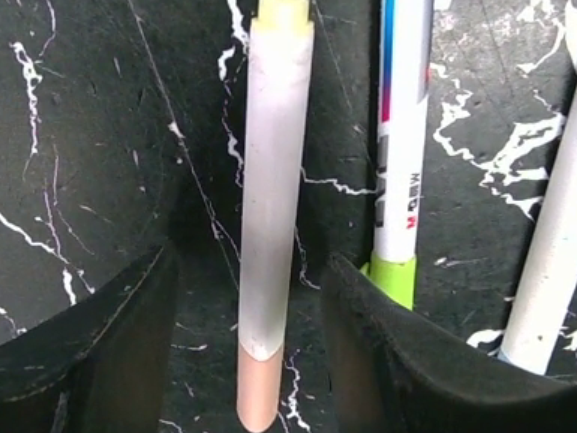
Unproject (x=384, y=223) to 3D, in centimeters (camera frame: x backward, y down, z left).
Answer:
(-14.1, 0.2, -2.2)

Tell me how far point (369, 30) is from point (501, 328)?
0.308 ft

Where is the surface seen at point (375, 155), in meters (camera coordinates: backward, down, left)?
(-0.141, -0.015, -0.020)

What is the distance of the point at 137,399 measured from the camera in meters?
0.100

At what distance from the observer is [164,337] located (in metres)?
0.127

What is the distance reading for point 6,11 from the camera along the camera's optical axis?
0.394ft

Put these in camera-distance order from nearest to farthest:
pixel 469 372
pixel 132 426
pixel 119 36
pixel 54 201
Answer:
pixel 469 372
pixel 132 426
pixel 119 36
pixel 54 201

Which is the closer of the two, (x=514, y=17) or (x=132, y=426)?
(x=132, y=426)

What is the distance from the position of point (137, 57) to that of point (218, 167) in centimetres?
3.2

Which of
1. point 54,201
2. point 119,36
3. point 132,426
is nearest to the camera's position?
point 132,426

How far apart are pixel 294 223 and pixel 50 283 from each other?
0.070 m

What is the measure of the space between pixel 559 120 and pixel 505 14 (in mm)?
29

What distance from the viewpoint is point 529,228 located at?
6.01 inches

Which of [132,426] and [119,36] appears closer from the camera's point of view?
[132,426]

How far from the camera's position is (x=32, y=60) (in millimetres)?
126

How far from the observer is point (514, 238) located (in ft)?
0.506

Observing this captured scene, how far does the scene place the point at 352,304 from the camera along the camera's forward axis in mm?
104

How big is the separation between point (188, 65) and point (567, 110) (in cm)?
8.7

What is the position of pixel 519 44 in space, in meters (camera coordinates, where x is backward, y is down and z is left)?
(-0.128, -0.037, -0.050)

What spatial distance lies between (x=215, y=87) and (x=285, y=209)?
0.032 meters

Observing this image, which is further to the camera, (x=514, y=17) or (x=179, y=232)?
(x=179, y=232)

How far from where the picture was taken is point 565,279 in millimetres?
149

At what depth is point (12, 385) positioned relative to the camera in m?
0.062
